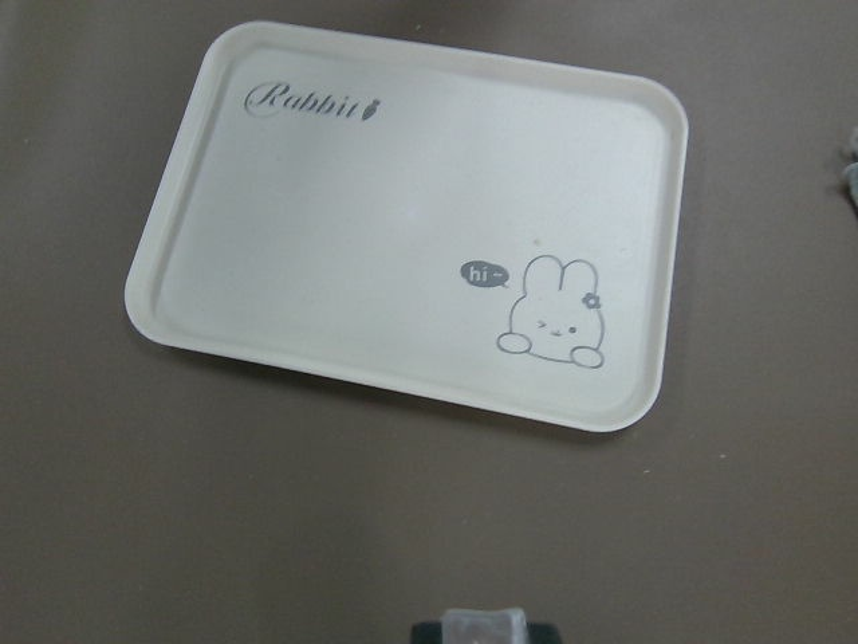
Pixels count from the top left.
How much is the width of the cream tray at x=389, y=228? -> 314 mm
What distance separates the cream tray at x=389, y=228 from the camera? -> 376 mm
